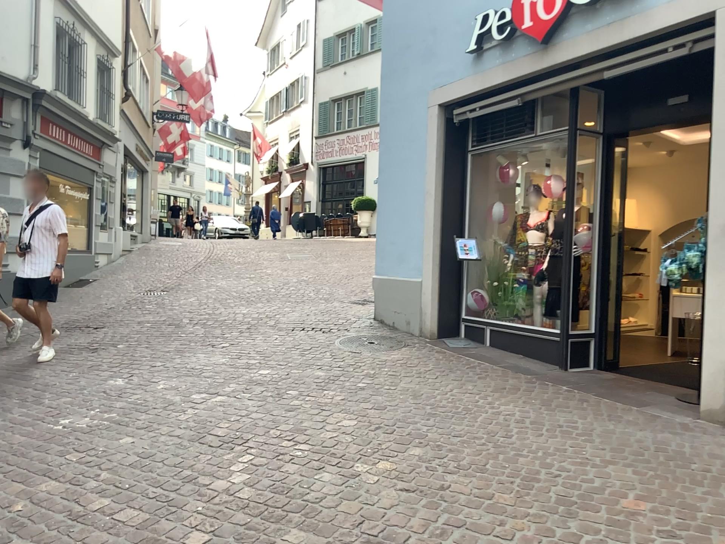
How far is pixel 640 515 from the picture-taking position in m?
2.59

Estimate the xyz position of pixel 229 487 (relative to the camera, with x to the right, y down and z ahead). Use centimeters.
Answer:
(-63, 107, 300)

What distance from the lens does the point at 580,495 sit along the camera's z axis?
2799 millimetres

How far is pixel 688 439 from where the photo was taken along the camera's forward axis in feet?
11.6

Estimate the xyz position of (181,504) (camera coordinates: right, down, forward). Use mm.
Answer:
(-830, 1098, 2850)

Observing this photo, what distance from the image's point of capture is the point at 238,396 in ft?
14.9

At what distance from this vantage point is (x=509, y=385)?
4.86 meters

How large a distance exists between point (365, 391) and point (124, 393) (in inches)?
74.6

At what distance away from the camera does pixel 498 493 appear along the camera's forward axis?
285 centimetres

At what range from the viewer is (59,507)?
285 centimetres

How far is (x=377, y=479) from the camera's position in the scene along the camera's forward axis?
9.96 feet

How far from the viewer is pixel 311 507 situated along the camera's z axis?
276 cm

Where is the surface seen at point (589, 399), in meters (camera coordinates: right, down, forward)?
(1.72, 0.94, 4.45)

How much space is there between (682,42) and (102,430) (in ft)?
15.4
